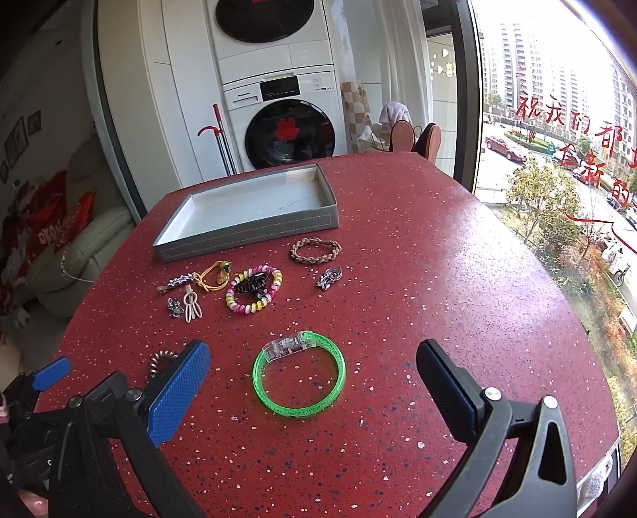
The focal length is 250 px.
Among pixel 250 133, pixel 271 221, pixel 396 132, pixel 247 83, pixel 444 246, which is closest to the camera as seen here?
pixel 444 246

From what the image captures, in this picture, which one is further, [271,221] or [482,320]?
[271,221]

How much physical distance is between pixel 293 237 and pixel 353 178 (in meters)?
0.232

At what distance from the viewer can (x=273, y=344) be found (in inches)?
7.86

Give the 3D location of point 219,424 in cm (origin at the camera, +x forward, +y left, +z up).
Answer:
(16.1, 7.5, -12.4)

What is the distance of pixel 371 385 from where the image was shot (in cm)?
17.4

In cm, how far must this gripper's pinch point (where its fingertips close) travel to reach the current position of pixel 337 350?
6.7

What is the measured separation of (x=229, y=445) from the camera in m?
0.147

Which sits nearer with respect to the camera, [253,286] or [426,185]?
[253,286]

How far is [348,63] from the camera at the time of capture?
1.015 m

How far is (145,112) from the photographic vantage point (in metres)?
0.739

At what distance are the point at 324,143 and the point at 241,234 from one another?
1.122 meters

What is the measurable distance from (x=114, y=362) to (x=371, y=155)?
0.694 m

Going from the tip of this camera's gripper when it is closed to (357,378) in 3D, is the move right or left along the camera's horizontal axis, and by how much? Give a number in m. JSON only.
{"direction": "right", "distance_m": 0.035}

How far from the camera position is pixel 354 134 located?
125.3cm

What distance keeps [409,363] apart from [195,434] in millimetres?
190

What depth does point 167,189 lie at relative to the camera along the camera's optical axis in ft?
3.350

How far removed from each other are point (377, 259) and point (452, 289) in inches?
3.78

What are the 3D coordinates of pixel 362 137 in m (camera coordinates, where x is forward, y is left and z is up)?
(0.999, -0.236, 0.626)

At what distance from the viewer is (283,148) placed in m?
1.227

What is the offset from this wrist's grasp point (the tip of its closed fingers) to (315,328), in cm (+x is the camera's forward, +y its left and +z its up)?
(9.5, -0.2, -1.6)

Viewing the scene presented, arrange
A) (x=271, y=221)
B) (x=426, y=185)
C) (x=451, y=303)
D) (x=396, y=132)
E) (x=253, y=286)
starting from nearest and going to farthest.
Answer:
(x=451, y=303)
(x=253, y=286)
(x=271, y=221)
(x=426, y=185)
(x=396, y=132)

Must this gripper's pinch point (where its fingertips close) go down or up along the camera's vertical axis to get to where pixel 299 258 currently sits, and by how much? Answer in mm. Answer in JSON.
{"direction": "up", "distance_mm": 53}

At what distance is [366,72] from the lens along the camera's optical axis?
105.1cm

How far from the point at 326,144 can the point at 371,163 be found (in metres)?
0.822

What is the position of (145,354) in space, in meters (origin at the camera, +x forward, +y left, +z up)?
(0.219, 0.189, -0.094)

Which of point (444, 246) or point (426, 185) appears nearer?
point (444, 246)
